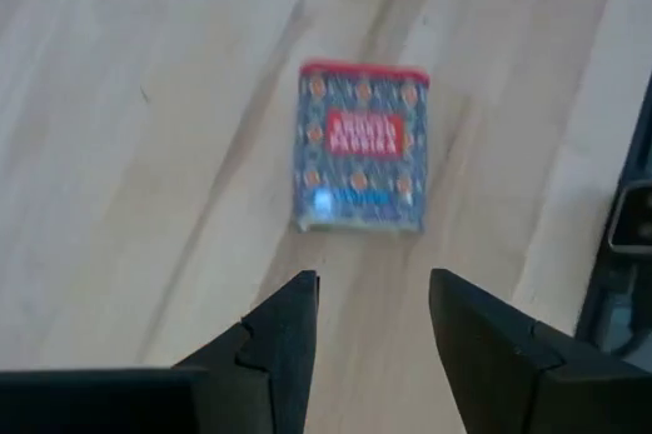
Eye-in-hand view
**Question:** I'd like to know the width of the blue patterned paprika tin at pixel 362,104. Answer in inches. Return JSON.
**Answer:** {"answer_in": 2.5}

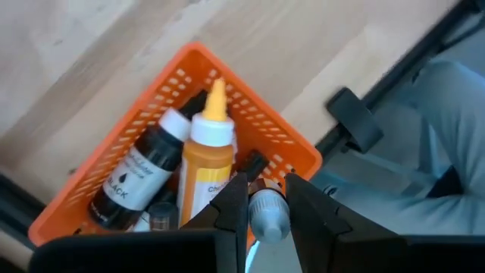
**Question:** I'd like to know the width of the small dark bottle at pixel 135,181. Answer in inches. Return JSON.
**Answer:** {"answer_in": 1.2}

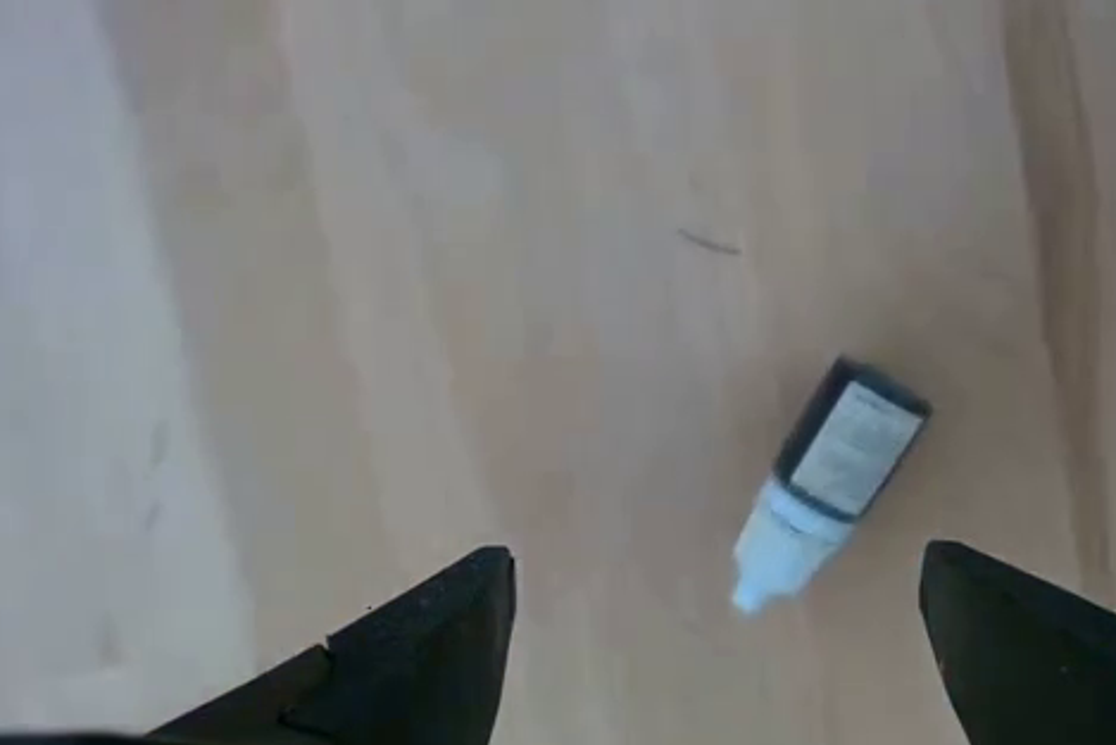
**Question:** I'd like to know the width of the small white-capped bottle at pixel 862,420. Answer in inches. Return JSON.
**Answer:** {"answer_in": 0.6}

